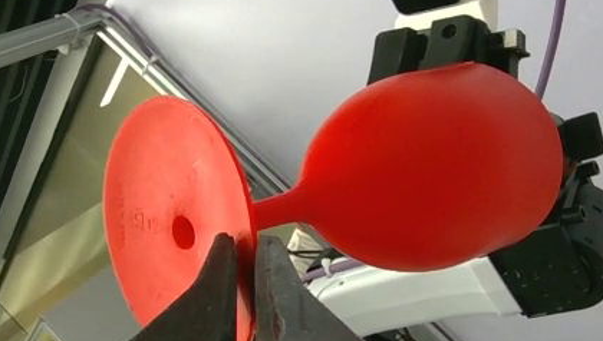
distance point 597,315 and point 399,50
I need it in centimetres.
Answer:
about 60.3 centimetres
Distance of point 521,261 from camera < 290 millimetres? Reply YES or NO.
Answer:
NO
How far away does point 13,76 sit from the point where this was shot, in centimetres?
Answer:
about 311.0 centimetres
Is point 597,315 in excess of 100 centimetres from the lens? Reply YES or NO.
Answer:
NO
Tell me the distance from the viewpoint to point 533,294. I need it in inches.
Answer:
about 15.8 inches
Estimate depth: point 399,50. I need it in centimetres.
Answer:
about 32.5 centimetres
